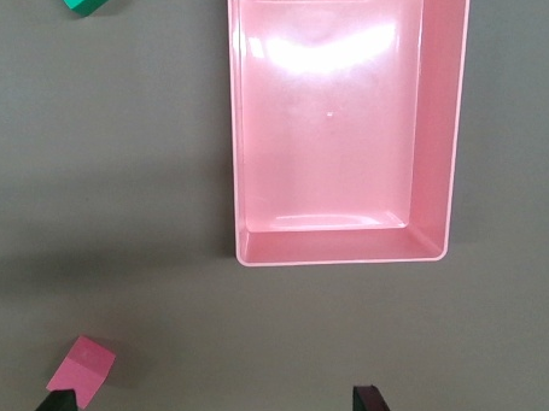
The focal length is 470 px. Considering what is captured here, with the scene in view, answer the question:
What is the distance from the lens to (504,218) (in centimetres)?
64.0

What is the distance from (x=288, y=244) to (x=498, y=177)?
289 millimetres

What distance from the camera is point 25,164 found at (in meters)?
0.584

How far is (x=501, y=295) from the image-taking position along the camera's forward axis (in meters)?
0.667

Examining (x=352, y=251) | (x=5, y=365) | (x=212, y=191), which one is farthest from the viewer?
(x=5, y=365)

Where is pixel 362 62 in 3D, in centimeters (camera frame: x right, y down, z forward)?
(10.5, -17.3, 57.8)

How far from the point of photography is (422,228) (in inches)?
23.18

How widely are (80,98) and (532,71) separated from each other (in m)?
0.559

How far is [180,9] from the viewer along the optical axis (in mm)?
553

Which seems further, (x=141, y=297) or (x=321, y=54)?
(x=141, y=297)

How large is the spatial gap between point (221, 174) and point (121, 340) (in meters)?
0.284

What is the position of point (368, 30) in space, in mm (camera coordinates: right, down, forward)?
(111, -207, 569)

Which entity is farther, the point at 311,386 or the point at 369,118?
the point at 311,386

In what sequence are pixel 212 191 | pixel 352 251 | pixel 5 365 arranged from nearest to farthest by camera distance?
pixel 352 251 → pixel 212 191 → pixel 5 365

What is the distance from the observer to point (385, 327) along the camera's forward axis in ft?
2.199

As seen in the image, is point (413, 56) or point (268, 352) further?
point (268, 352)

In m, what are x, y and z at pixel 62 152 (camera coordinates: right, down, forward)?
(-0.272, -0.068, 0.583)

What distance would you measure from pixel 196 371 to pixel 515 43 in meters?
0.605

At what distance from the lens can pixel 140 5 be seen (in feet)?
1.801

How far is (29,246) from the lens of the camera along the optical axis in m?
0.610

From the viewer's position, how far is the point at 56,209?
601 mm

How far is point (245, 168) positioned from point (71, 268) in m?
0.276

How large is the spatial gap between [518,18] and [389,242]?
12.10 inches
